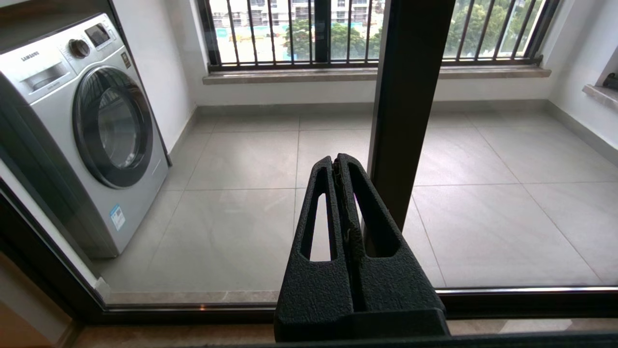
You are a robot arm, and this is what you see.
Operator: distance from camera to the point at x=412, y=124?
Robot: 22.6 inches
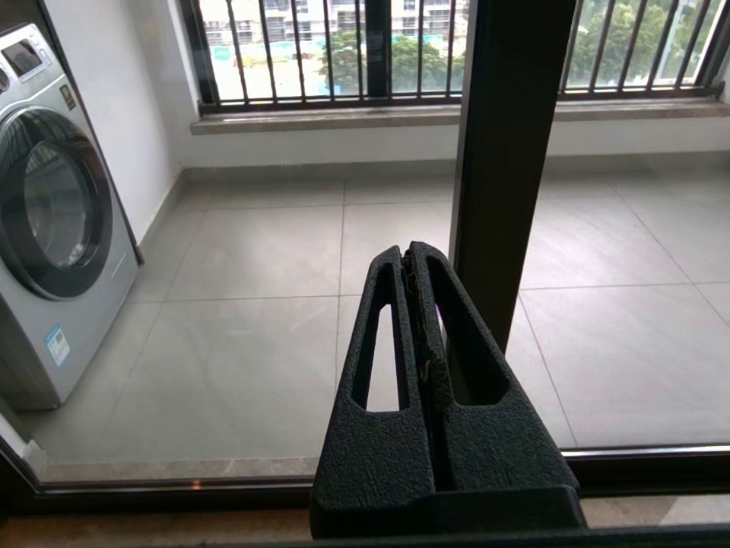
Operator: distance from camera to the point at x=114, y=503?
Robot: 43.8 inches
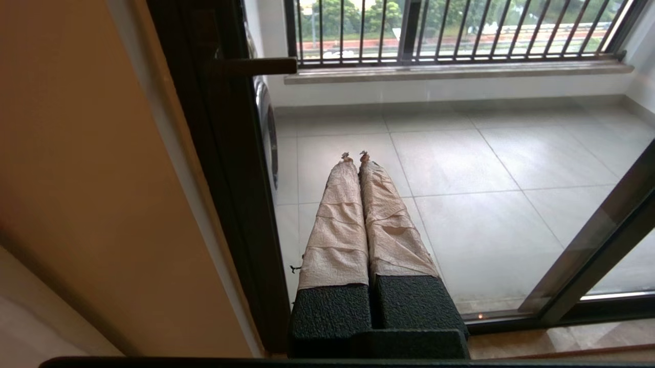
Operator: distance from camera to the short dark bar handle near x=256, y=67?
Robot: 15.9 inches
